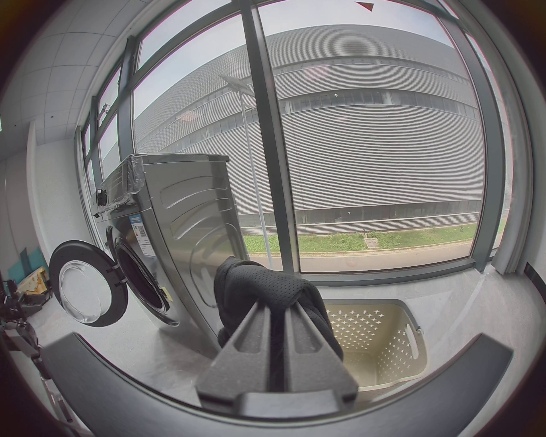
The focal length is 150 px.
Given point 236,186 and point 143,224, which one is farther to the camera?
point 236,186

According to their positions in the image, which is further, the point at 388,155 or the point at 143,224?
the point at 388,155

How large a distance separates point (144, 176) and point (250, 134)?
0.640 m

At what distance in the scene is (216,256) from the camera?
481 mm

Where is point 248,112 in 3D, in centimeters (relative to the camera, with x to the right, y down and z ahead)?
(-13.9, -58.8, 71.2)

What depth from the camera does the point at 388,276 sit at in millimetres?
761

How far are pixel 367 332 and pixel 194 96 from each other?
1576mm

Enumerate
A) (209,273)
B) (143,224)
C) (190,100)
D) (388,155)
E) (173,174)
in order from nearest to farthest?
(143,224), (173,174), (209,273), (388,155), (190,100)

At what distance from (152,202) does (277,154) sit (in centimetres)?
52.3

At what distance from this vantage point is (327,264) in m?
0.901

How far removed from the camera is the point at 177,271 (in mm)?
323

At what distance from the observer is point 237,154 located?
2.652ft

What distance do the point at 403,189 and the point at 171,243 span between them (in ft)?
3.293

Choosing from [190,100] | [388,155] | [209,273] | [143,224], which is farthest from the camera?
[190,100]

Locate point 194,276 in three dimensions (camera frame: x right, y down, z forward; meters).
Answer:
(-0.228, 0.167, 0.374)

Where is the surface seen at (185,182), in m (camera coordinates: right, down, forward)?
(-0.249, -0.100, 0.374)

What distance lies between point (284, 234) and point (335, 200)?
32.1 centimetres

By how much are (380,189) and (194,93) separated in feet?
4.295

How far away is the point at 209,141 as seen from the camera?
0.831 meters

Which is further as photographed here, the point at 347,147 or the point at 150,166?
the point at 347,147

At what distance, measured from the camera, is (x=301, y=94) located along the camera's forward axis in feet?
1.922

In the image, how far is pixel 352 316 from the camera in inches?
15.60

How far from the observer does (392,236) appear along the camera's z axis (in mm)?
715
